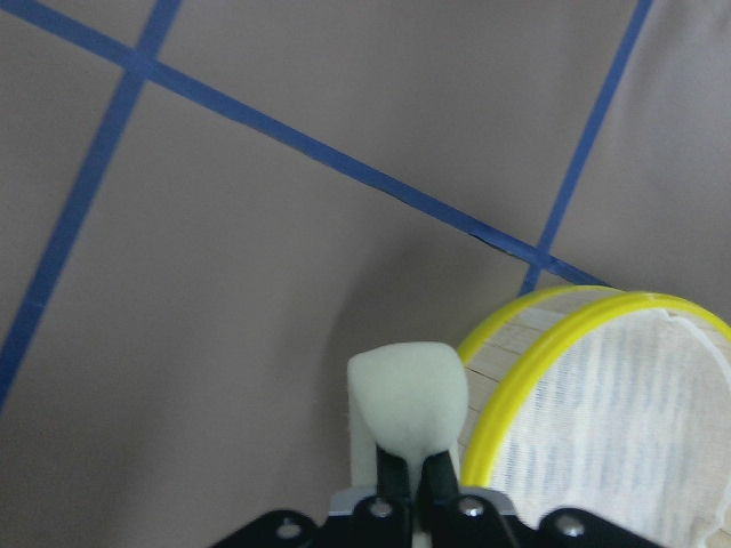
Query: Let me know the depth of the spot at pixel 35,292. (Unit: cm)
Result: Approximately 23.2 cm
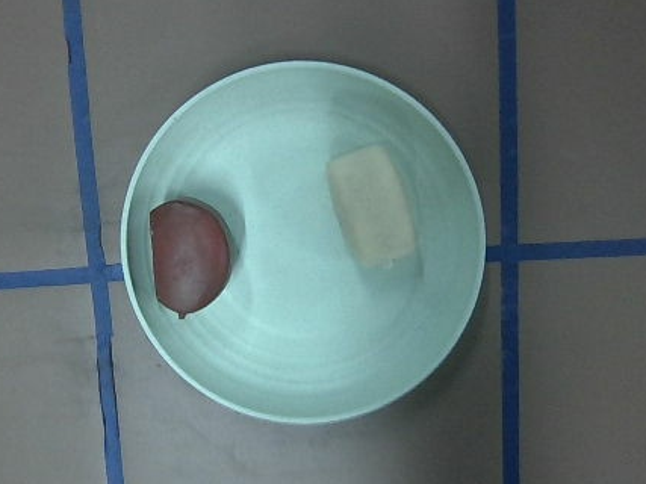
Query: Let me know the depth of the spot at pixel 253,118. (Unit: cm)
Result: Approximately 38.4 cm
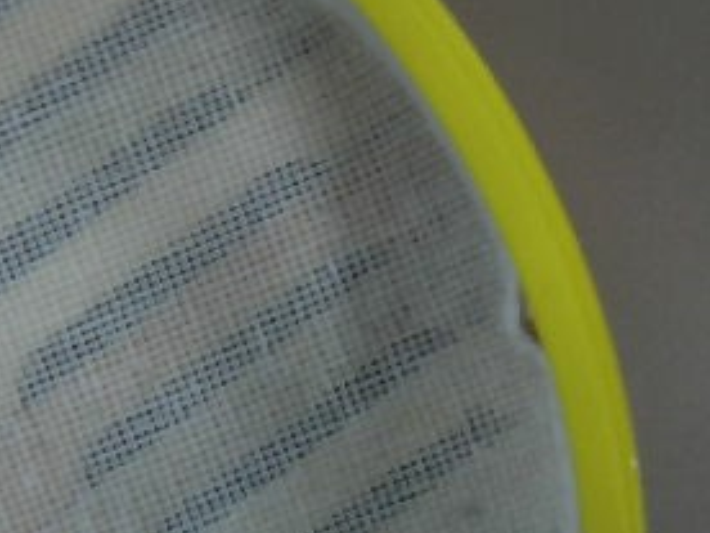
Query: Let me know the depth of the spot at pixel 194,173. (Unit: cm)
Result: Approximately 16.4 cm
